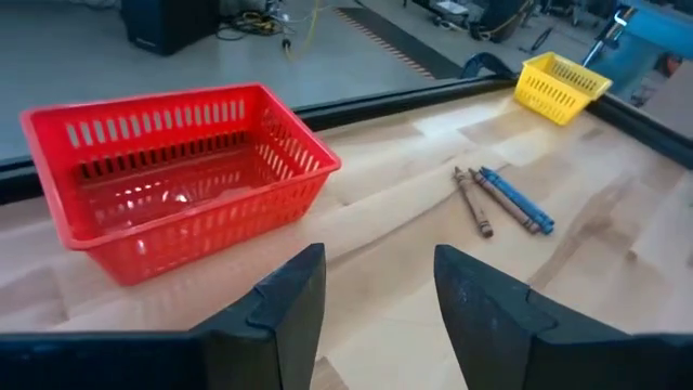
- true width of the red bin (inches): 6
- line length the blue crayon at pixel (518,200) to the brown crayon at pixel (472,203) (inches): 2
